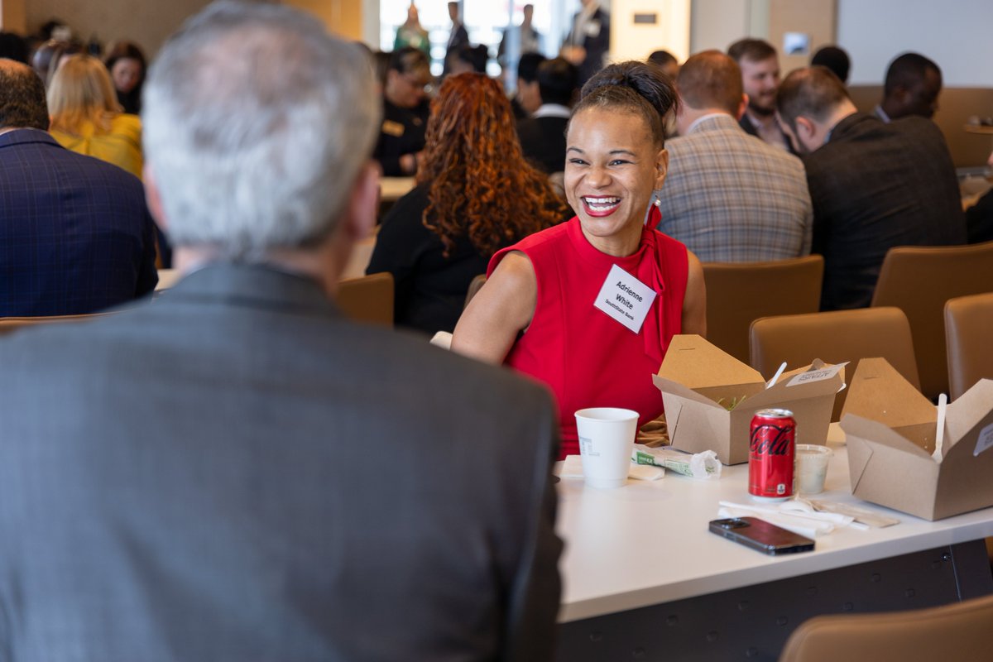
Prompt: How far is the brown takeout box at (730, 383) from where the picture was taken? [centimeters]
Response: 257.5

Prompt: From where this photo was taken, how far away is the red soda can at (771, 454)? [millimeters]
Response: 2342

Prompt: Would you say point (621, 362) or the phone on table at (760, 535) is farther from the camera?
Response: point (621, 362)

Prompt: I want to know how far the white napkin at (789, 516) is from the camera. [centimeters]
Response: 228.3

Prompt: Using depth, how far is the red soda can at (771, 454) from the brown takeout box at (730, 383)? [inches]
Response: 9.8

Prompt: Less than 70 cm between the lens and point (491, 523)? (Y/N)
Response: N.

